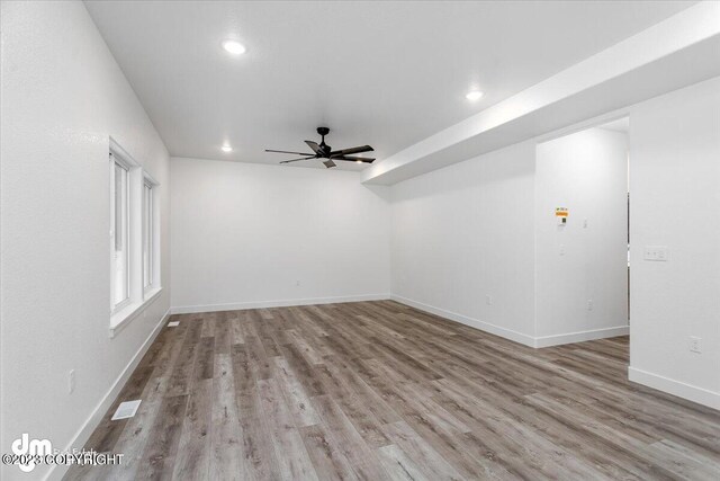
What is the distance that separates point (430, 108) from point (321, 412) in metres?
3.34

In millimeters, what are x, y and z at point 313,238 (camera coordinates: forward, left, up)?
(7195, 951, 46)

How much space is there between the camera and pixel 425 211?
6531 mm

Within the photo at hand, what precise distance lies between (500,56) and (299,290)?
5397 mm

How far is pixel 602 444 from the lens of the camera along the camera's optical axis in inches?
85.9

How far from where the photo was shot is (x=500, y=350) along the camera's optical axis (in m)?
4.10

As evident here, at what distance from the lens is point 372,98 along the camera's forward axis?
379 cm

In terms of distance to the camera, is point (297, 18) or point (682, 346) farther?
point (682, 346)

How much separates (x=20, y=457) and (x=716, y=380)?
4290 millimetres

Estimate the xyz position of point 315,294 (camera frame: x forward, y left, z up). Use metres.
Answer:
(7.20, 0.91, -1.10)

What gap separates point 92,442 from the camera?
220 centimetres

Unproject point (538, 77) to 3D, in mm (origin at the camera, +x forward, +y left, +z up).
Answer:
(3242, -1637, 1498)

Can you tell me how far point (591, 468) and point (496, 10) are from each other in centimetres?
283

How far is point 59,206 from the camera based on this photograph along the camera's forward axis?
73.6 inches

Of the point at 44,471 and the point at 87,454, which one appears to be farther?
the point at 87,454

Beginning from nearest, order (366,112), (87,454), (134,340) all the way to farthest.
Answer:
1. (87,454)
2. (134,340)
3. (366,112)

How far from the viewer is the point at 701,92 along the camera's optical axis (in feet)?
9.01

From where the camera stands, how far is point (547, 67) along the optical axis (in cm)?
306

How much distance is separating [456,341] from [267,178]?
460cm

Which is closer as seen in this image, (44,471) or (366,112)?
(44,471)

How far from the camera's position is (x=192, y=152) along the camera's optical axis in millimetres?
5973

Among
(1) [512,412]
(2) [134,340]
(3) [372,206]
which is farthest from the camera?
(3) [372,206]

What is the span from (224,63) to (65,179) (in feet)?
5.39
